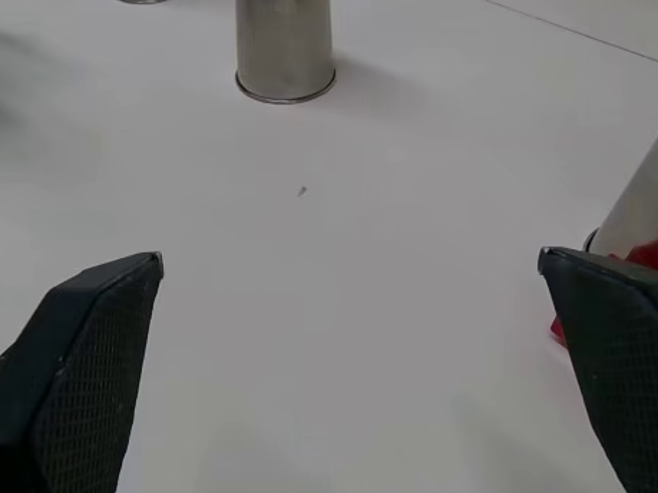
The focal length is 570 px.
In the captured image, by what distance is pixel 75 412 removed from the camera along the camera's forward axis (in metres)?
0.065

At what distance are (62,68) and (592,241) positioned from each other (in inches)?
11.84

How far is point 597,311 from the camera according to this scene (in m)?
0.088

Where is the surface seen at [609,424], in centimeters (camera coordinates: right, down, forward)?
(4.1, 2.6, 8.5)

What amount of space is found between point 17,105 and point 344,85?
0.183 metres

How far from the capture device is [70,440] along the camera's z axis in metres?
0.064

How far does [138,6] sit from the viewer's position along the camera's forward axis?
0.380 metres

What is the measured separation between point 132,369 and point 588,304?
7.1 cm

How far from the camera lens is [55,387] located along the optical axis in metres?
0.061

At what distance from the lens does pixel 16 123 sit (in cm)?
28.9

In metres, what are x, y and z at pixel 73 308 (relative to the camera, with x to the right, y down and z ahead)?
(-0.033, 0.008, 0.071)

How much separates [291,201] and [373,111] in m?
0.079

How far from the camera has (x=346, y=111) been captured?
29.7 cm

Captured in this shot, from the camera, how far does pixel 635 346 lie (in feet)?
0.256

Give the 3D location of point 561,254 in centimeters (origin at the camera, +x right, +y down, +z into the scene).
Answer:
(4.0, 0.1, 10.1)

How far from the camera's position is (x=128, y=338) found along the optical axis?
0.084 meters

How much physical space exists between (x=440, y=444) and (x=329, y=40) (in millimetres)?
222
